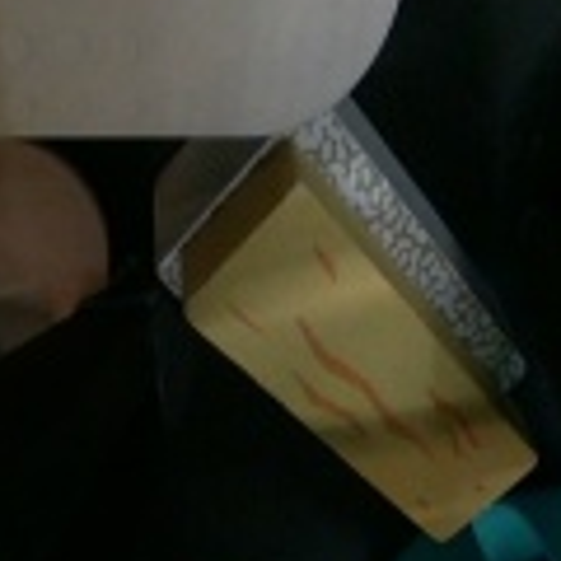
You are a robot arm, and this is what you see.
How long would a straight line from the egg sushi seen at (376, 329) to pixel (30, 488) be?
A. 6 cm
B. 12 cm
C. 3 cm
A.
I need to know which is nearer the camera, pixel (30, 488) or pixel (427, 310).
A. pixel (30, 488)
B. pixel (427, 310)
A.
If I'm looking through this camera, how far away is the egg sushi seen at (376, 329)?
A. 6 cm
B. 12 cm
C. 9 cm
B.
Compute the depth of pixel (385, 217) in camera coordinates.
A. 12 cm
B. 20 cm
A.
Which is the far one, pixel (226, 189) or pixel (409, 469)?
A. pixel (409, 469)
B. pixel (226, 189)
A.
